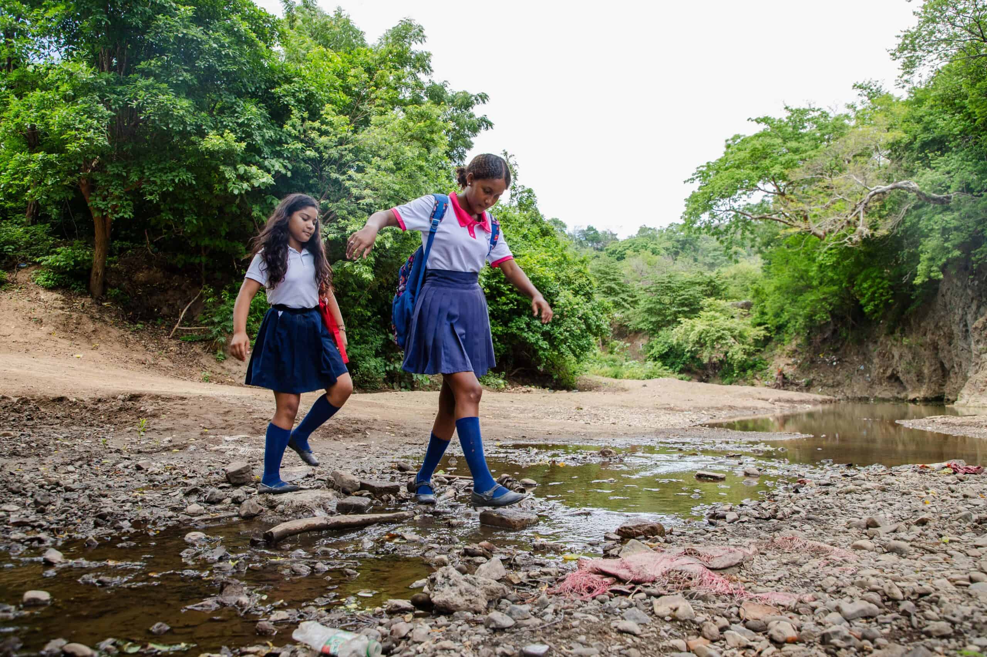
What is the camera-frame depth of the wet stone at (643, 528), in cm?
296.1
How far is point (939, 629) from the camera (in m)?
1.788
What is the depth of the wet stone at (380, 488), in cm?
393.8
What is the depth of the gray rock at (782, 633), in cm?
183.6
